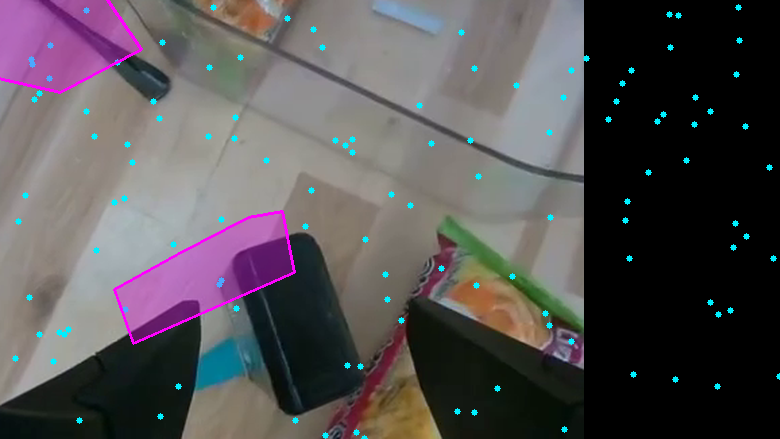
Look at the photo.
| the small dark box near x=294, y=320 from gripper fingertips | 3.9 cm |
